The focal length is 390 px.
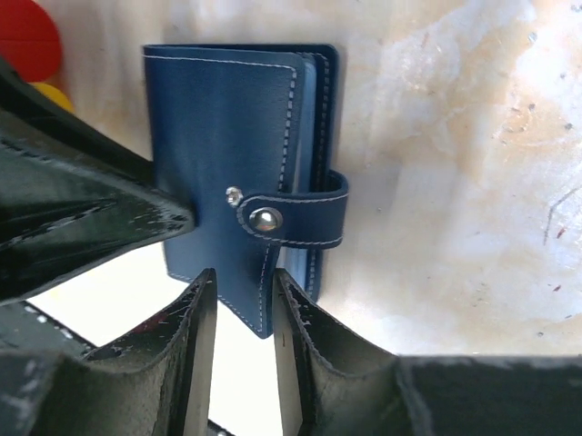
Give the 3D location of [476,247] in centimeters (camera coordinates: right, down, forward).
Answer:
(6.2, 1.0, 13.8)

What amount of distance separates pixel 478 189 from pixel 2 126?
0.480 ft

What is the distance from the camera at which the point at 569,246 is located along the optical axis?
0.413 feet

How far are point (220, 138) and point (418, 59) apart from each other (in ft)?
0.230

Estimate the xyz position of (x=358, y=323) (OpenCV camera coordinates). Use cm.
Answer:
(2.8, 4.5, 17.0)

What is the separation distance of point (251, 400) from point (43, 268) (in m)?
0.137

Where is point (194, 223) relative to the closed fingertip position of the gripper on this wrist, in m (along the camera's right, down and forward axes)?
(-0.024, -0.019, 0.017)

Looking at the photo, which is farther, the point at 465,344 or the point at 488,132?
the point at 465,344

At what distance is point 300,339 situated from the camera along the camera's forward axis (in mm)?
83

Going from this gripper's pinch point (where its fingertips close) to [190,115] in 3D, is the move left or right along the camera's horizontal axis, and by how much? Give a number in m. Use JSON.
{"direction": "left", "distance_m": 0.020}

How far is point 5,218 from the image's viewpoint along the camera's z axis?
0.415ft

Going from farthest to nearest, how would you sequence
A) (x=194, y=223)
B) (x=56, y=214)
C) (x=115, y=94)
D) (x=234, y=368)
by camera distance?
(x=234, y=368)
(x=115, y=94)
(x=194, y=223)
(x=56, y=214)

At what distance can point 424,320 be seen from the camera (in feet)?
0.510

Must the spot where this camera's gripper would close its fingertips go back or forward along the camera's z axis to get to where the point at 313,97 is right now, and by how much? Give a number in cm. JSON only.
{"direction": "back", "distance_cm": 2.4}

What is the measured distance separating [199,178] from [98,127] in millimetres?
87

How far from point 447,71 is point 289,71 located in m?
0.048

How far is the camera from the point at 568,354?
13.7 cm

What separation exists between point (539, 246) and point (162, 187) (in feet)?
0.464

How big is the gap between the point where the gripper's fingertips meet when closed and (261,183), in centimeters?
3.6

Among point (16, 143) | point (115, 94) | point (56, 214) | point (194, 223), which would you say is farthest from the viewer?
point (115, 94)

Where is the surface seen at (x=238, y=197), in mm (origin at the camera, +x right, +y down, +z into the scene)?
(-20, -8, 146)

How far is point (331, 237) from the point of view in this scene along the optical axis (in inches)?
5.11

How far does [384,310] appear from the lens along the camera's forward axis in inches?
6.38

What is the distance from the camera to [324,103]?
0.133 metres

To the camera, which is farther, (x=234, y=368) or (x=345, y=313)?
(x=234, y=368)

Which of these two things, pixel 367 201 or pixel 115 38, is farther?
pixel 115 38

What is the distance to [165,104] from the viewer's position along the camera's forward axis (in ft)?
0.495
